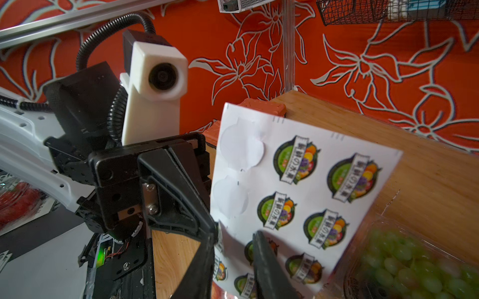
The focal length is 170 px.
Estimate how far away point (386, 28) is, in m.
0.445
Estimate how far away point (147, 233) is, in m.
0.410
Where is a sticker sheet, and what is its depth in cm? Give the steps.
Position in the image: (300, 179)
Endpoints: (211, 194), (354, 233)
Size in pixels = √((354 − 211)² + (233 − 194)²) = 148 px
Real size ≈ 7.2 cm
Depth = focal length × real size ÷ size in pixels = 170 × 7.2 ÷ 148 = 8.3 cm
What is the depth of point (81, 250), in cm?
41.3
